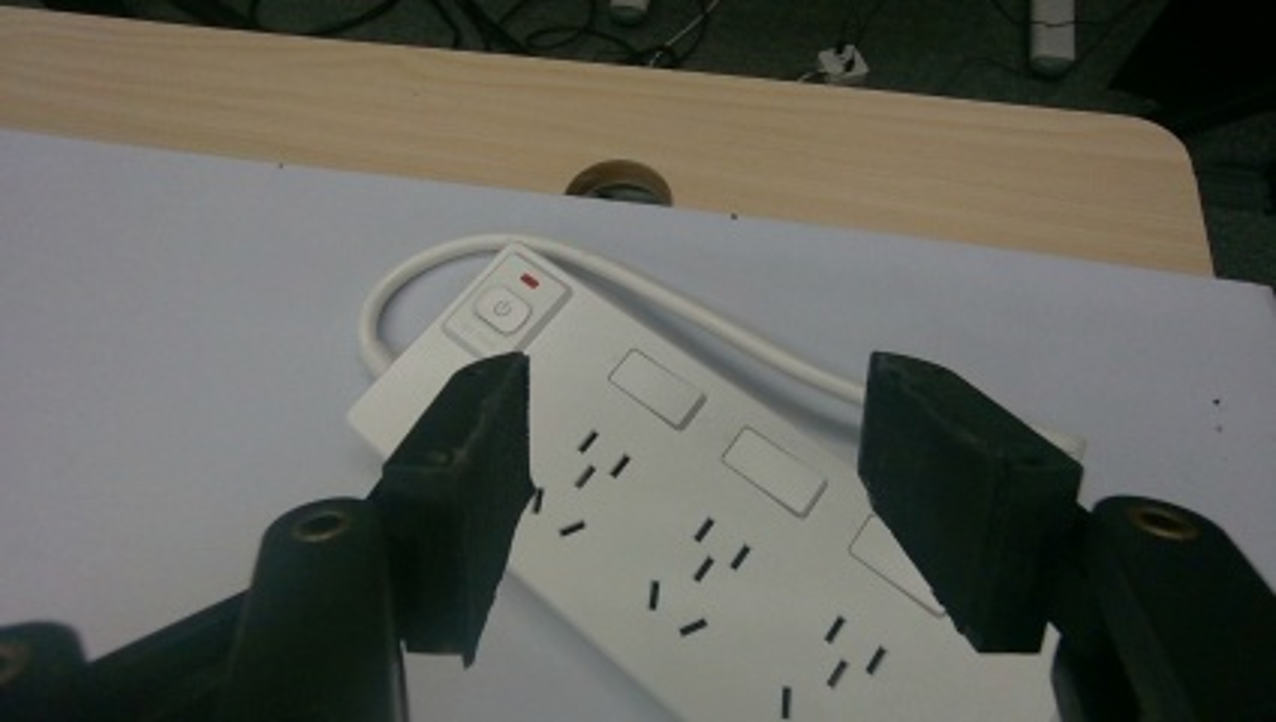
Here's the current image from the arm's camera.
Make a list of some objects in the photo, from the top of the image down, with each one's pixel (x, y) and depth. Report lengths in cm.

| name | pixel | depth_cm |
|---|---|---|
| black cable | [576, 31] | 118.2 |
| black cable | [630, 55] | 115.2 |
| white power plug | [844, 64] | 109.6 |
| white power strip | [735, 567] | 18.5 |

